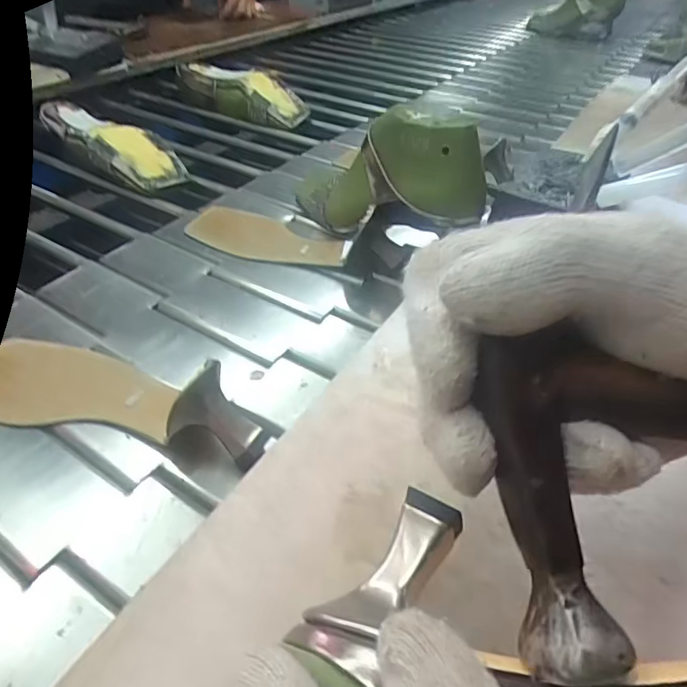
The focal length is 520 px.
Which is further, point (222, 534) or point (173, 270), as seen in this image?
point (173, 270)

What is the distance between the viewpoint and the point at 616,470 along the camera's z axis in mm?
146

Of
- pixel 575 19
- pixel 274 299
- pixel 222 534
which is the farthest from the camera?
pixel 575 19

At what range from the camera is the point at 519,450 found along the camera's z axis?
0.479ft

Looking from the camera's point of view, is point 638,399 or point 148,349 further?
point 148,349

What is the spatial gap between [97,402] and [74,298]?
137 mm

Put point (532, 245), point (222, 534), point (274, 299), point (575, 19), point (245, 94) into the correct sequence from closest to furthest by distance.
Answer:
point (532, 245) → point (222, 534) → point (274, 299) → point (245, 94) → point (575, 19)

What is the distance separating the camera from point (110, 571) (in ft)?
0.868

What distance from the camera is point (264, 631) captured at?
0.197m

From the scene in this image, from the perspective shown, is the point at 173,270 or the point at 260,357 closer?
the point at 260,357

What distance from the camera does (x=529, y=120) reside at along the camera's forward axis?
81.4 cm

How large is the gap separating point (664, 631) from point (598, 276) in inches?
6.13

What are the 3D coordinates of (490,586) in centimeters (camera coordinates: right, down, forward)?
(6.1, 10.1, 21.5)

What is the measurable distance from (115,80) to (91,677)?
37.83 inches

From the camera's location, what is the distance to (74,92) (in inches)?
31.76

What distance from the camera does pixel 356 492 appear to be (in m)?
0.242

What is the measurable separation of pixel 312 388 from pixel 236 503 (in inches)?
5.36

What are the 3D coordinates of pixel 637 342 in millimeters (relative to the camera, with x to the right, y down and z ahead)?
(87, 0, 154)

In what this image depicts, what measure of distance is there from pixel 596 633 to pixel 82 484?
10.96 inches

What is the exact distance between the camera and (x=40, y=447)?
322mm

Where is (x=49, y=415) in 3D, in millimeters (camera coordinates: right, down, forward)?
(-191, 47, 336)

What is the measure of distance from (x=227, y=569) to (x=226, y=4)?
1.287m

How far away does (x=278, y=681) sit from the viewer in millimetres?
134
